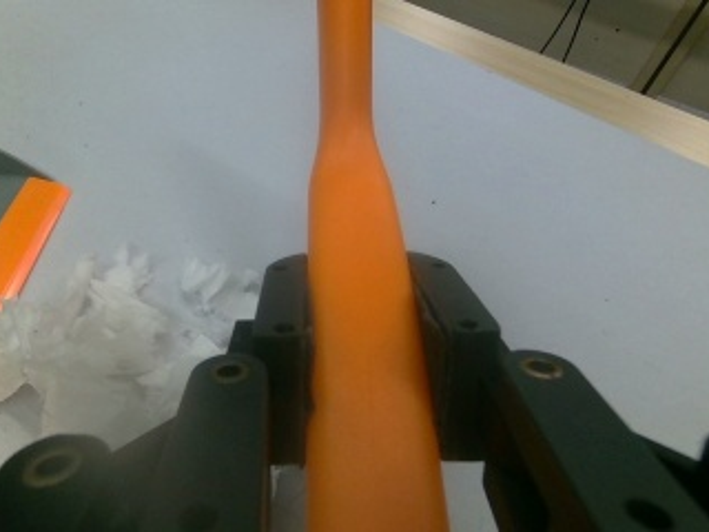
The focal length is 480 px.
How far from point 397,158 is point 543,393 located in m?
0.191

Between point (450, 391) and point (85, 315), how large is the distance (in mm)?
131

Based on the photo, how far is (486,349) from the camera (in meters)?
0.078

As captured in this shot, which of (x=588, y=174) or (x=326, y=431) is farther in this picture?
(x=588, y=174)

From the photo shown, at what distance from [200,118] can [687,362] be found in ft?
0.777

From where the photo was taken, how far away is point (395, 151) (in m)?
0.247

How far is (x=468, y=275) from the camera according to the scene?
19.9cm

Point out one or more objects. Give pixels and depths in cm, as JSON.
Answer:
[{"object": "handle", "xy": [357, 275], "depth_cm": 9.5}, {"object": "scraps", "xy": [87, 333], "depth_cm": 15.0}]

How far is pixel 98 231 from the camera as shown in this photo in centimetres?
18.5

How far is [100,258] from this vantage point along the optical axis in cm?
17.7

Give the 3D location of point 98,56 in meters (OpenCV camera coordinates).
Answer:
(-0.150, -0.123, 0.268)

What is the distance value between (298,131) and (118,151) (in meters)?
0.088

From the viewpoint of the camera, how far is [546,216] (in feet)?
0.756

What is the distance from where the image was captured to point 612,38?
1.198 m

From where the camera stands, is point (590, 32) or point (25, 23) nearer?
point (25, 23)

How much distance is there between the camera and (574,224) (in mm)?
229

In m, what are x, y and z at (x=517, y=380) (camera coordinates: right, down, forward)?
(0.022, 0.016, 0.069)
